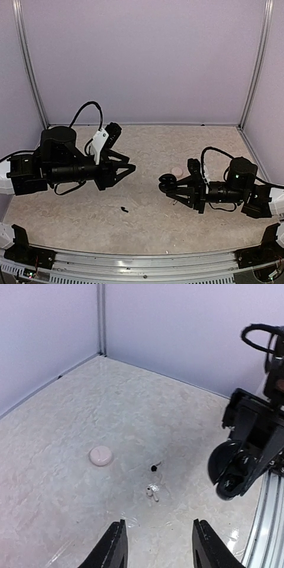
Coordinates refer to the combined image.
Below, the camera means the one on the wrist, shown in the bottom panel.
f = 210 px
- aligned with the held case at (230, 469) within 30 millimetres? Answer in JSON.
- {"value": false}
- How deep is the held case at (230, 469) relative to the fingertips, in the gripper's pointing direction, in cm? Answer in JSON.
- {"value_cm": 7.0}
